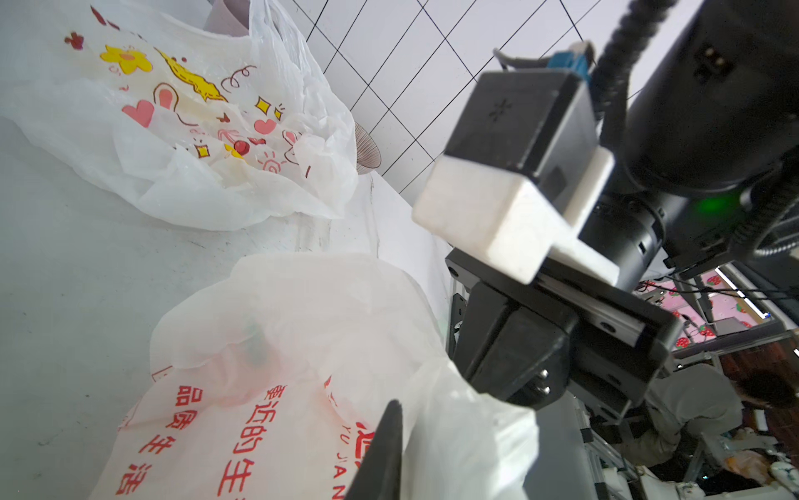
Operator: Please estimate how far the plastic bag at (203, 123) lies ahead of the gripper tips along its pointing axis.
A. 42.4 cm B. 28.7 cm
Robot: B
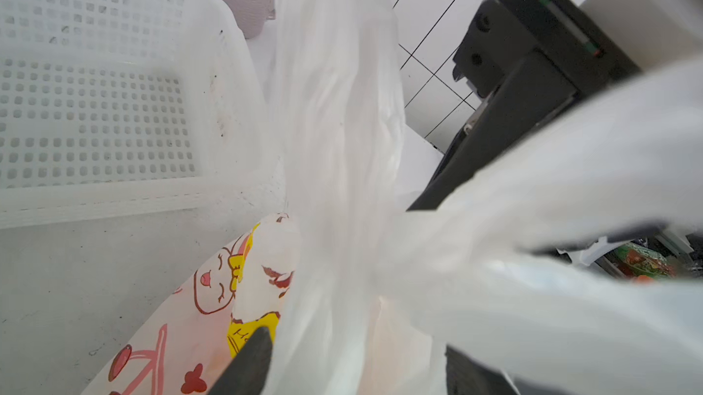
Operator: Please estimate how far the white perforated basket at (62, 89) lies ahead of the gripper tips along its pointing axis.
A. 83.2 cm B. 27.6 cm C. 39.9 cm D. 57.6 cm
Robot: B
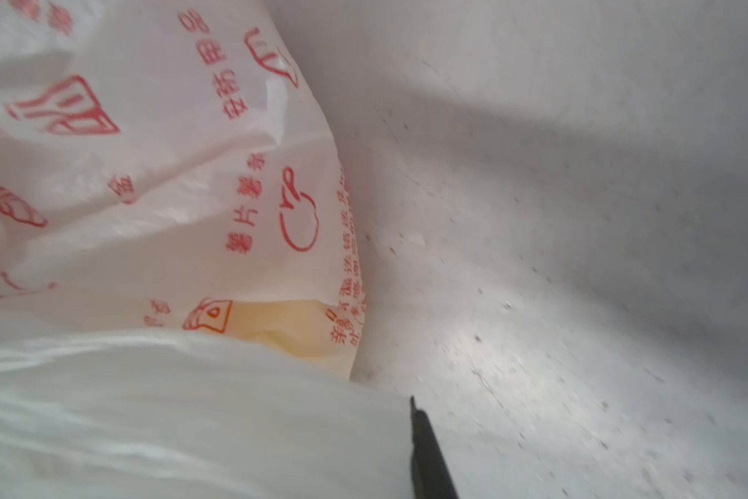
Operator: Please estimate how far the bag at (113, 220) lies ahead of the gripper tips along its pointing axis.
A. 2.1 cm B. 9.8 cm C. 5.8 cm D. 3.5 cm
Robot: D
